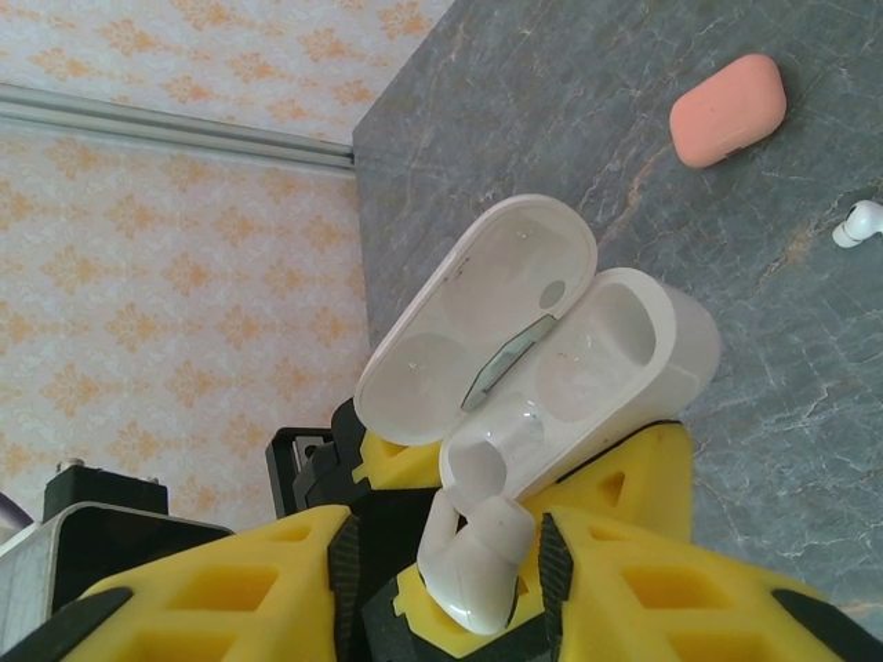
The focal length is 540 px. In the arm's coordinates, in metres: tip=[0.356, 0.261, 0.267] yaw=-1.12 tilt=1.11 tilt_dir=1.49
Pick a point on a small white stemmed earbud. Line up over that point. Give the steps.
Small white stemmed earbud: at (478, 577)
Going straight down, the gripper lands at: (459, 527)
Offset right in the image: about 0.005 m
Offset up in the image: about -0.007 m
Image right, in the arm's axes = (cos(yaw), sin(yaw)) = (cos(-1.12), sin(-1.12)) = (0.436, -0.900)
Image up, in the arm's axes = (-sin(yaw), cos(yaw)) = (0.900, 0.436)
Move = offset right * image right + offset up * image up = 0.005 * (0.436, -0.900) + (-0.007) * (0.900, 0.436) = (-0.004, -0.008) m
New position = tip + move = (0.356, 0.261) + (-0.004, -0.008) = (0.352, 0.253) m
Length of the move = sqrt((-0.004)^2 + (-0.008)^2) = 0.009 m
Lined up already (within 0.02 m)? 0.009 < 0.02, so yes
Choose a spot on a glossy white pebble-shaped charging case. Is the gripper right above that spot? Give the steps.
Glossy white pebble-shaped charging case: at (613, 345)
Going straight down, the gripper lands at: (459, 527)
Offset right in the image: about 0.014 m
Offset up in the image: about 0.031 m
Image right, in the arm's axes = (cos(yaw), sin(yaw)) = (cos(-1.12), sin(-1.12)) = (0.436, -0.900)
Image up, in the arm's axes = (-sin(yaw), cos(yaw)) = (0.900, 0.436)
Move = offset right * image right + offset up * image up = 0.014 * (0.436, -0.900) + 0.031 * (0.900, 0.436) = (0.034, 0.001) m
New position = tip + move = (0.356, 0.261) + (0.034, 0.001) = (0.390, 0.262) m
Length of the move = sqrt(0.034^2 + 0.001^2) = 0.034 m
Lined up (within 0.02 m)? 0.034 >= 0.02, so no
